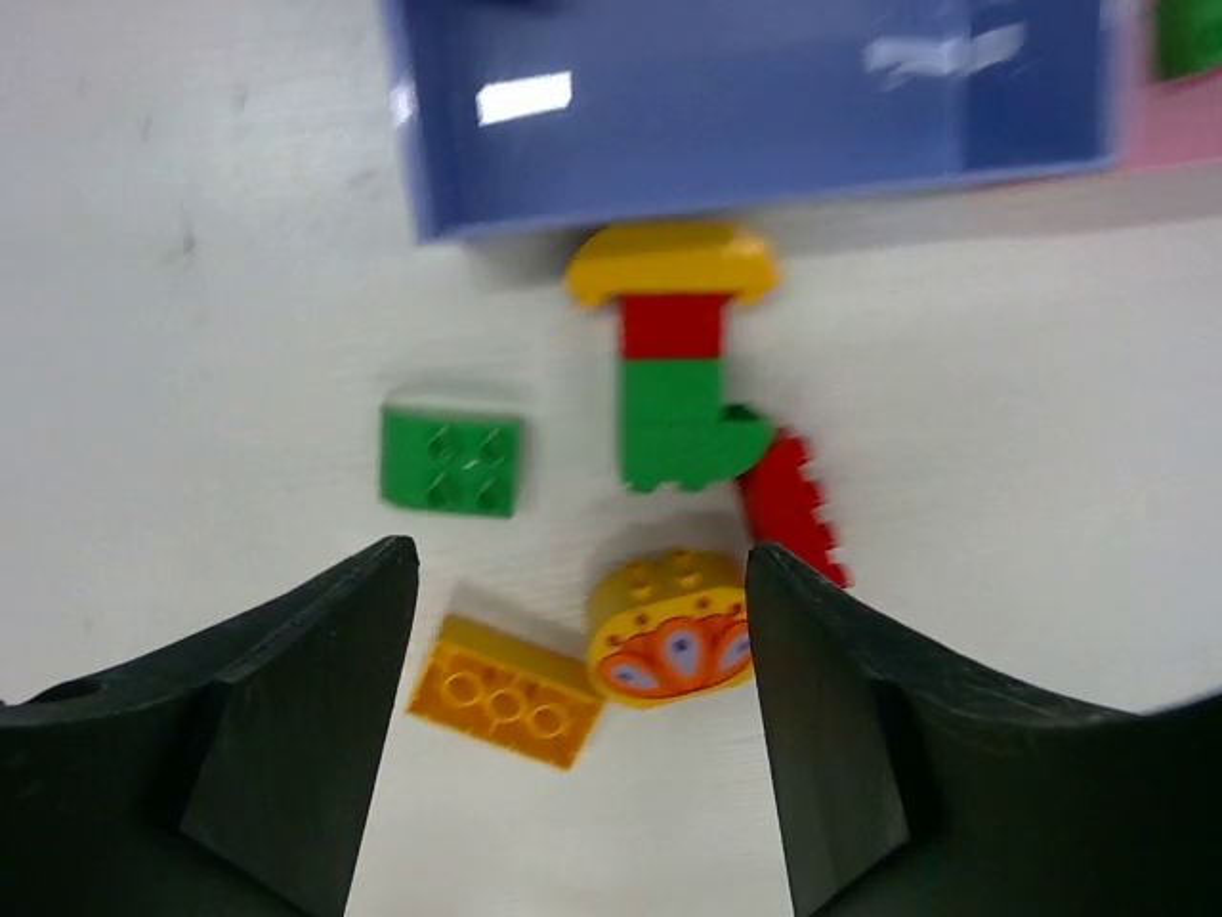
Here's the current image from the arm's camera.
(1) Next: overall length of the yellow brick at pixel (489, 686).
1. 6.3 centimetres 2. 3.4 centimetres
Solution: 1
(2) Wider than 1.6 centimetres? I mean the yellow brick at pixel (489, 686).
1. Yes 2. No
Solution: 1
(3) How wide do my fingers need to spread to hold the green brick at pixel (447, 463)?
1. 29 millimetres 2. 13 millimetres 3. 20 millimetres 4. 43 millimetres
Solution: 4
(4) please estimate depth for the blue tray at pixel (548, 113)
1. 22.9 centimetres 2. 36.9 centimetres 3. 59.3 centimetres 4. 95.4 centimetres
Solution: 1
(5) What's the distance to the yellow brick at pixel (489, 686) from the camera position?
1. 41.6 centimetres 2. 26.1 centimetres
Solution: 2
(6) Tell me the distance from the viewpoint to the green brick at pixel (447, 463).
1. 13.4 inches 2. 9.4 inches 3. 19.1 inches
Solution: 2
